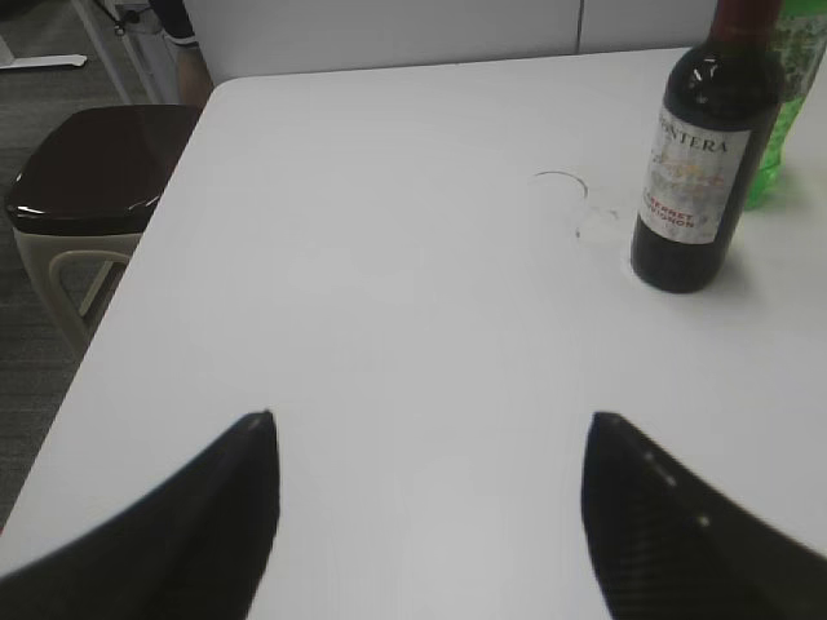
### left or right of the jaws: the bottle at (721, 100)
Right.

### What's the approach-axis offset to the bottle at (721, 100) from the fingertips? Measure in centimetres.
Roughly 24.2 cm.

